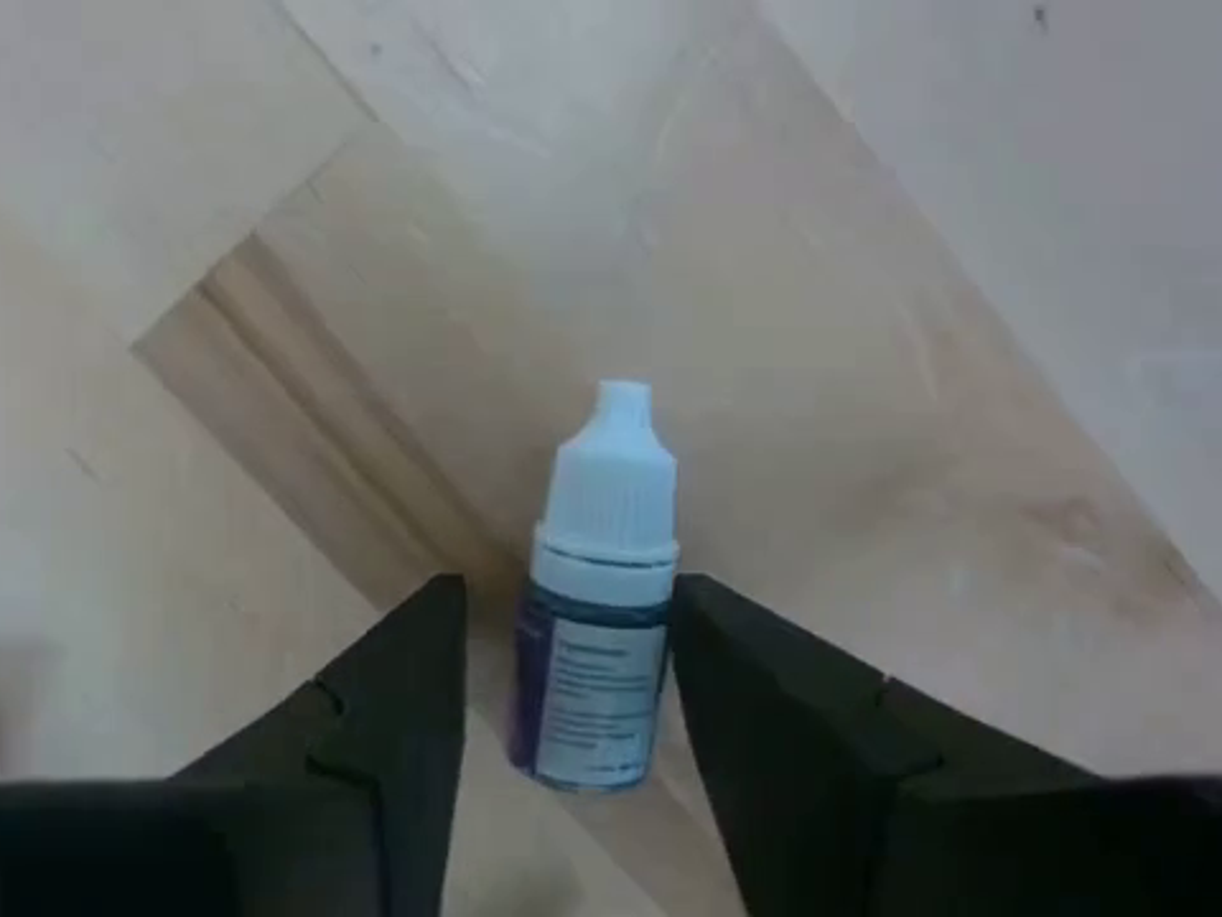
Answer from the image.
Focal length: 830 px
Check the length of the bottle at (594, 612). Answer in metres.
0.050 metres
